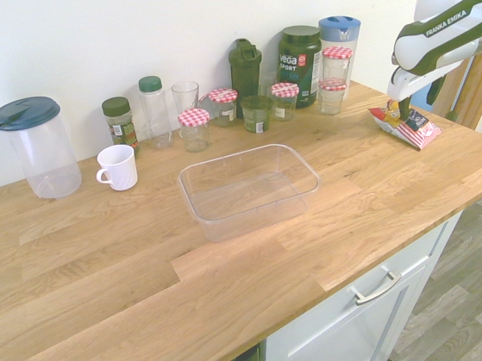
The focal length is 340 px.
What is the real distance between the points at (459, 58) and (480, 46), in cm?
3.6
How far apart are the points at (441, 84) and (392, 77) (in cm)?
18.1
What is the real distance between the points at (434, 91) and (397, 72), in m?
0.192
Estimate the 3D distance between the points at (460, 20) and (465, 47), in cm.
12.2
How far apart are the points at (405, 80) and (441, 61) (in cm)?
14.9
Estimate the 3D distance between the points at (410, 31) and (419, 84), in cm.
22.0
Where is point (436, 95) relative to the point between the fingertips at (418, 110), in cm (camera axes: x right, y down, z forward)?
3.0, -3.5, -2.7
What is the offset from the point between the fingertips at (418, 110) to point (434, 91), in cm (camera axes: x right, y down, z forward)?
2.5, -4.4, -2.5
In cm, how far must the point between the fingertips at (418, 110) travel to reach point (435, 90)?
6.2
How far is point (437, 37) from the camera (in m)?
0.557
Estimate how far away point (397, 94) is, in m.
0.782
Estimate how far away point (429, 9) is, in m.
0.663
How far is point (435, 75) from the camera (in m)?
0.797
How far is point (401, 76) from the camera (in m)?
0.756
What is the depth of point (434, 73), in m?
0.790
